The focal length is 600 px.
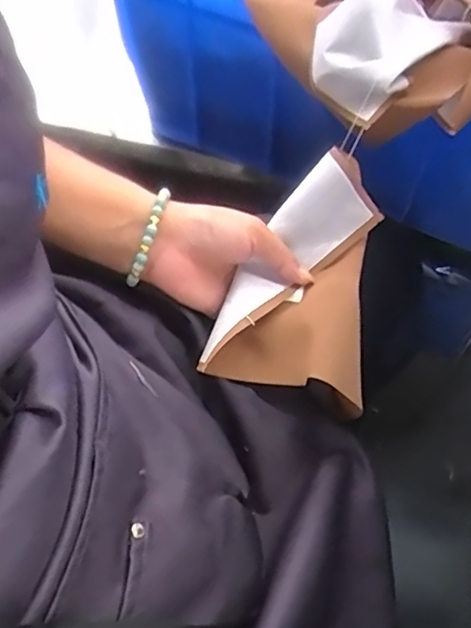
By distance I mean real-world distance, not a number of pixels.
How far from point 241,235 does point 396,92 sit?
0.185 meters

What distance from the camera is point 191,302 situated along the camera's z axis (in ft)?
1.440

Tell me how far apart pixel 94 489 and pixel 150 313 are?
159 mm

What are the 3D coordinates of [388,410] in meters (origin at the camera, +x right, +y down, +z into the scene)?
(0.304, 0.192, 1.177)

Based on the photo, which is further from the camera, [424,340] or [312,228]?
[424,340]

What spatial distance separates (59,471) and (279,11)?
445 millimetres

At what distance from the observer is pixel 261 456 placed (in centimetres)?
44.7

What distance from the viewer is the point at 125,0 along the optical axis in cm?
58.8

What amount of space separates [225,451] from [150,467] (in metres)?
0.065

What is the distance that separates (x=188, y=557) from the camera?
0.359 meters

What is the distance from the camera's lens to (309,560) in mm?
398

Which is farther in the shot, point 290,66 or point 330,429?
point 290,66

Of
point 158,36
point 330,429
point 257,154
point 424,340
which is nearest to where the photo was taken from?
point 330,429

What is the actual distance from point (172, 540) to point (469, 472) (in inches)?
34.97

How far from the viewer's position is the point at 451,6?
507mm

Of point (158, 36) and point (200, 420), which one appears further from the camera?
point (158, 36)

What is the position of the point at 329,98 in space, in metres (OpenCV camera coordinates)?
(0.074, -0.168, 0.477)

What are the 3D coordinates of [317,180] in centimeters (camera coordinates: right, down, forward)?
(5.9, -9.7, 44.1)

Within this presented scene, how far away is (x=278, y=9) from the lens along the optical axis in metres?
0.545

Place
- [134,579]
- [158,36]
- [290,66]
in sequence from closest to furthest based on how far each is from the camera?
[134,579], [290,66], [158,36]

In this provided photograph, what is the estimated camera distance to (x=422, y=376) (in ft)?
3.601

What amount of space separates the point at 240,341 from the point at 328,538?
156mm

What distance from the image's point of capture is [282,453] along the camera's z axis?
1.478 feet
